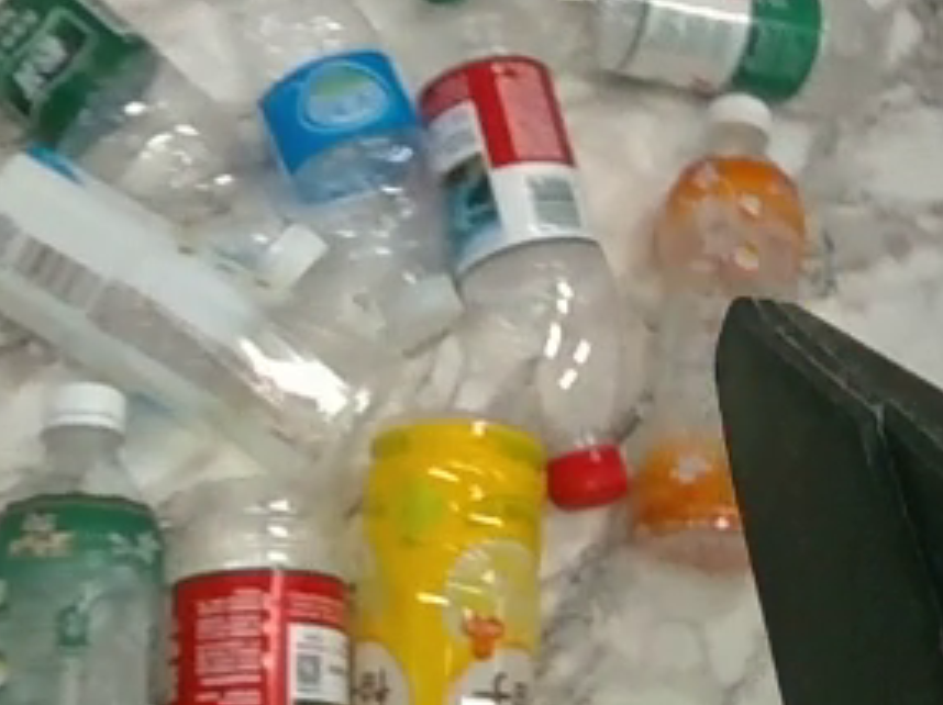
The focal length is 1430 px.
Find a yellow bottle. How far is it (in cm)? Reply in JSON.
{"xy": [453, 489], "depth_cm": 51.7}
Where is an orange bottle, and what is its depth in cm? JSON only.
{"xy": [727, 232], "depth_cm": 61.6}
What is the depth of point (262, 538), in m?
0.504
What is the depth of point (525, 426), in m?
0.582
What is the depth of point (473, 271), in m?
0.602
